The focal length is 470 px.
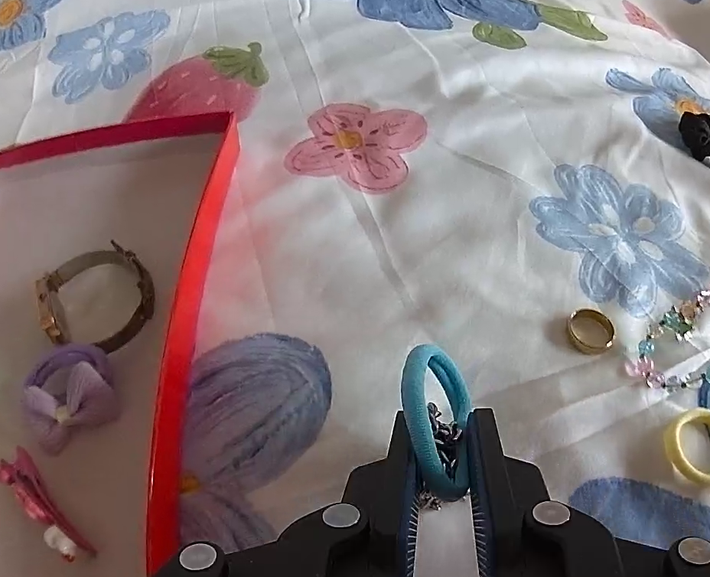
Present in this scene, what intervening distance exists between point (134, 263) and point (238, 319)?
0.204ft

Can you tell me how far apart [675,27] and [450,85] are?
485 mm

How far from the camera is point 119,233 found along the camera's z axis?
23.2cm

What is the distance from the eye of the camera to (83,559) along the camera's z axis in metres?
0.139

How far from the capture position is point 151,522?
0.125 m

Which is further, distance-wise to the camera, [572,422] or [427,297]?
[427,297]

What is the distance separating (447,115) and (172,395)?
0.226 meters

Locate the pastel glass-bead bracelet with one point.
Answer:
[704, 340]

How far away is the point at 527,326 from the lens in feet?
0.639

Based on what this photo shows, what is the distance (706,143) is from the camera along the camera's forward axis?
0.856 feet

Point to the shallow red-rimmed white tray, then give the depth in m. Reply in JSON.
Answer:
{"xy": [191, 332], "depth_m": 0.188}

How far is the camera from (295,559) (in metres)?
0.070

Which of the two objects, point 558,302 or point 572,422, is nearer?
point 572,422

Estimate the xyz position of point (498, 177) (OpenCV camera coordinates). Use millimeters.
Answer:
(79, -63, 251)

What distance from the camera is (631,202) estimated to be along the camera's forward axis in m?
0.247

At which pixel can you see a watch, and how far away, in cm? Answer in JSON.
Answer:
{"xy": [96, 301], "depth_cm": 20.8}

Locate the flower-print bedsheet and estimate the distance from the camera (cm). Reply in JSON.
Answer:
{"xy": [436, 148], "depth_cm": 26.3}

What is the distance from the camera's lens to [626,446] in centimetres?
15.4

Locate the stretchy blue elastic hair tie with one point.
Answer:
[432, 416]

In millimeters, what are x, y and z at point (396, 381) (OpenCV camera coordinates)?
(16, 36, 180)

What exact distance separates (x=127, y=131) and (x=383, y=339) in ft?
0.669
